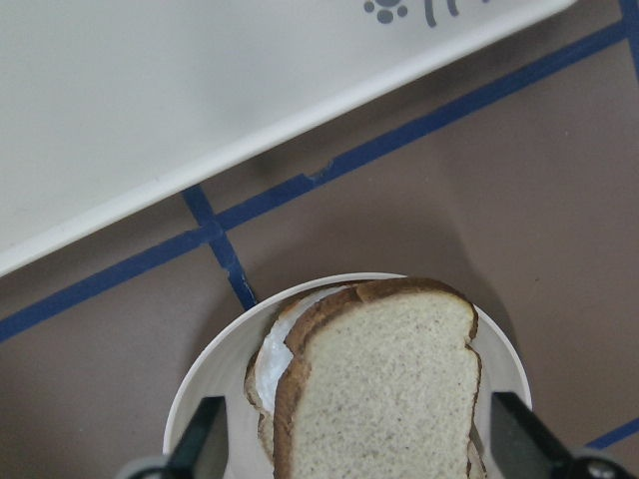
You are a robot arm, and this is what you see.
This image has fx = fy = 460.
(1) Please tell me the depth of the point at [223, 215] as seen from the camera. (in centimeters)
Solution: Its depth is about 23.4 centimeters.
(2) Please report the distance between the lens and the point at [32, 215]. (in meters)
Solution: Roughly 0.219 meters from the viewpoint.
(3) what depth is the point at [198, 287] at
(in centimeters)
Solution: Maybe 24.0 centimeters.
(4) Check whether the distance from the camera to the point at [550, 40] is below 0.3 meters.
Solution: yes
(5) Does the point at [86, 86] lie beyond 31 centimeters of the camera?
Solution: no
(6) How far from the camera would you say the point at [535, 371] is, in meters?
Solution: Around 0.280 meters.
